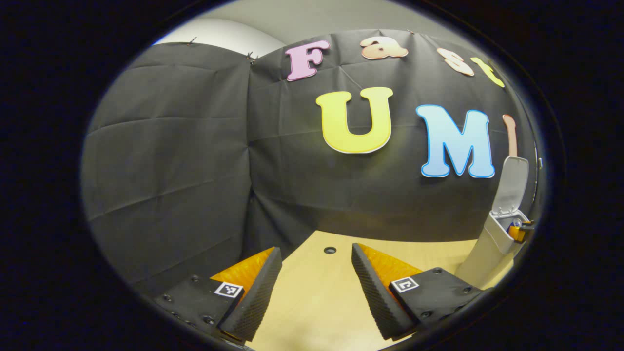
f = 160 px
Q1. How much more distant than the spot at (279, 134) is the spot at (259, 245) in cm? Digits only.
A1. 18.4

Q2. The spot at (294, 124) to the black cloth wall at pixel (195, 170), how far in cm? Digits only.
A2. 59.5

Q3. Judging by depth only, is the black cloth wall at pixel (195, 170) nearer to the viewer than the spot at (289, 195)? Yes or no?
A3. yes

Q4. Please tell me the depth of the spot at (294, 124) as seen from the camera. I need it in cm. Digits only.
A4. 78.9

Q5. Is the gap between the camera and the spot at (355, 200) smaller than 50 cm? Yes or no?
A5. no

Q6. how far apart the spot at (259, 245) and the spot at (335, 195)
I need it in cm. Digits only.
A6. 74.2

